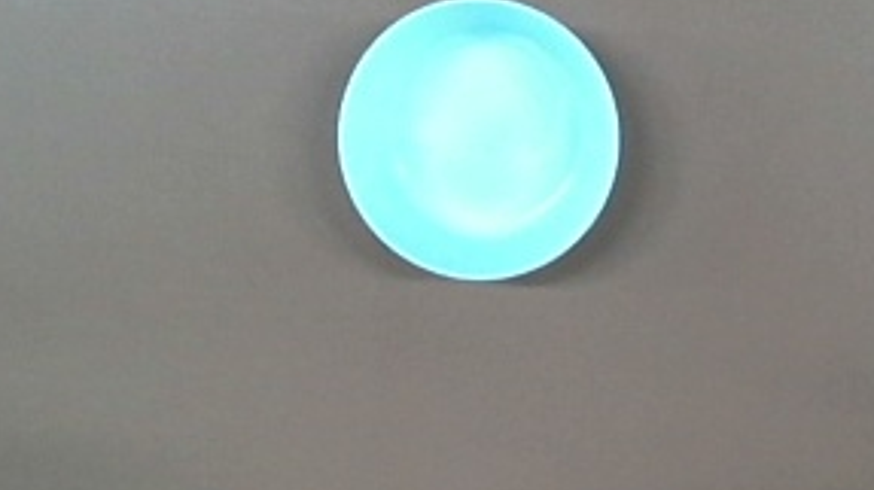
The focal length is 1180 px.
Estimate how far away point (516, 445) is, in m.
0.570
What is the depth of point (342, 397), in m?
0.569
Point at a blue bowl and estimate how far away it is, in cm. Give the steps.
Position in the image: (482, 144)
Opposite edges: (336, 140), (622, 140)
Apparent span = 622 − 336 = 286 px
Real span ≈ 12.3 cm
Depth = focal length × real span ÷ apparent span = 1180 × 12.3 ÷ 286 = 50.7 cm
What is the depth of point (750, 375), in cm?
55.9
